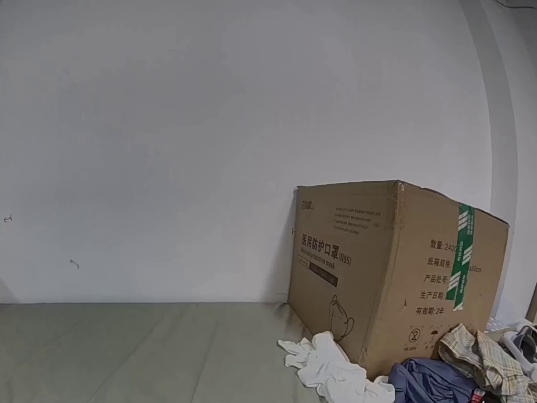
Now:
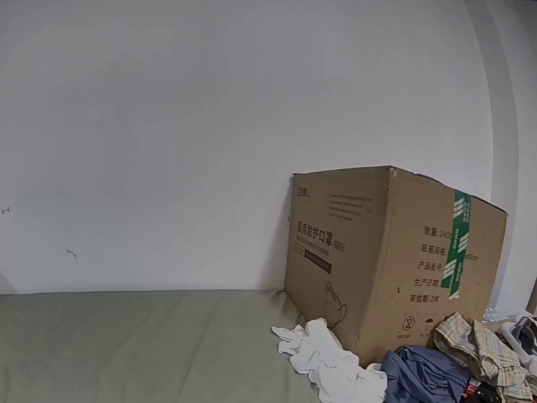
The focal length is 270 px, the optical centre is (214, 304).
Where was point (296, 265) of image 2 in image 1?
[300, 278]
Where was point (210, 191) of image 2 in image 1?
[215, 203]
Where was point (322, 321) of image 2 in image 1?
[328, 334]
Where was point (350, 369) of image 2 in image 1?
[358, 382]
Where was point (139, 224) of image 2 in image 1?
[144, 236]
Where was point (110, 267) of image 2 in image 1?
[113, 278]
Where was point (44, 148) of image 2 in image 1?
[49, 157]
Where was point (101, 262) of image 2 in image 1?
[104, 273]
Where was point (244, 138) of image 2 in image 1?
[250, 151]
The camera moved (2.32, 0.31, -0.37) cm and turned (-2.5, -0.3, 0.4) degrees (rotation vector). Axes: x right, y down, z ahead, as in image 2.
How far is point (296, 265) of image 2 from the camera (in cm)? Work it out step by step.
In image 1: (300, 278)
Lens distortion: small
Corrected for the turn = (300, 278) rotated by (2.5, 0.3, -0.4) degrees = (302, 265)
Parallax in x = 302 - 296 = 6 px, too small to triangulate
Depth by eye ~ 100.8 cm
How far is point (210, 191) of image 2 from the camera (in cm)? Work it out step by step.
In image 1: (215, 203)
Lens distortion: too large to triangulate
Depth by eye ~ 100.6 cm
